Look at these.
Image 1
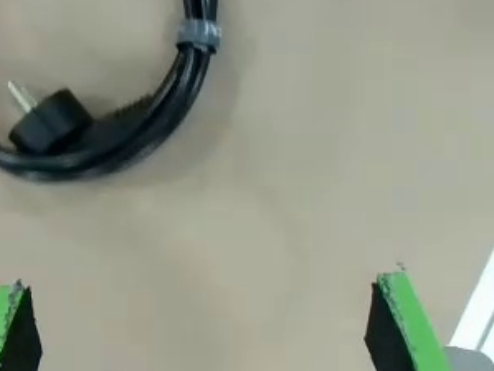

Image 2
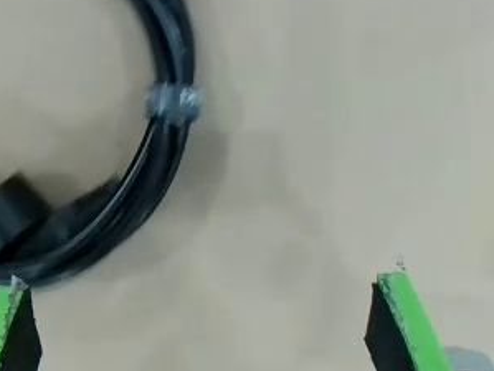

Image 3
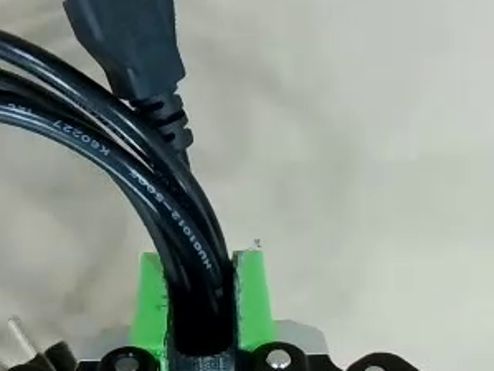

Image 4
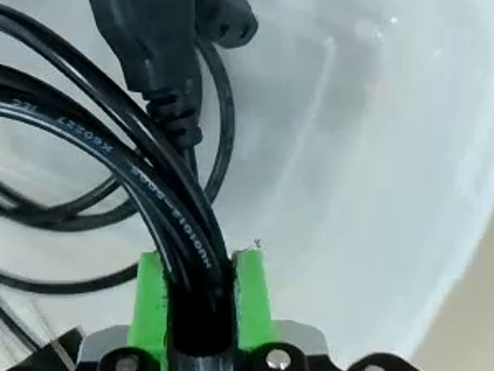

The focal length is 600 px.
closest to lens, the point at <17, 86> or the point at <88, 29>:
the point at <17, 86>
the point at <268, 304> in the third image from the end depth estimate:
25 cm
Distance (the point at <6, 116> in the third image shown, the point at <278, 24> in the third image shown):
9 cm
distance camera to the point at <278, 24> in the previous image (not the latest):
18 cm
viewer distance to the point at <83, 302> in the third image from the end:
24 cm
